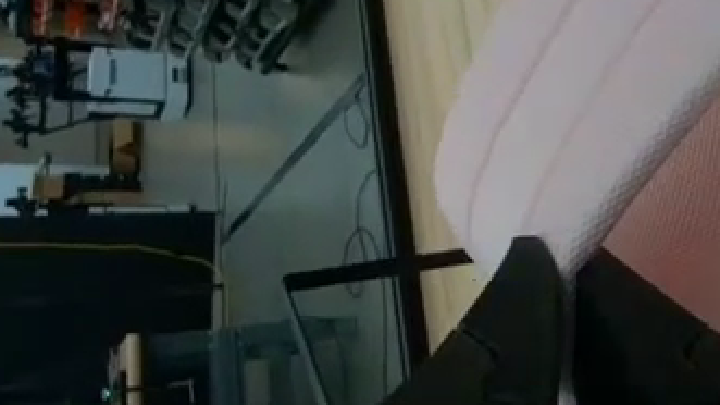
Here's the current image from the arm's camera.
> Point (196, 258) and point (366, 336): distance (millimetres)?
Approximately 2079 millimetres
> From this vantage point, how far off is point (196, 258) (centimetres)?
Approximately 466.4 centimetres
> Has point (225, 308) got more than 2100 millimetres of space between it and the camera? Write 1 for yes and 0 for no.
1
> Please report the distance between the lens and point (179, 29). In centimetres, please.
Approximately 359.3 centimetres
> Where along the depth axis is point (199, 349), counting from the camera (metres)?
Approximately 2.848 metres
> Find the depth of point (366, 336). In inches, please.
Approximately 112.6 inches
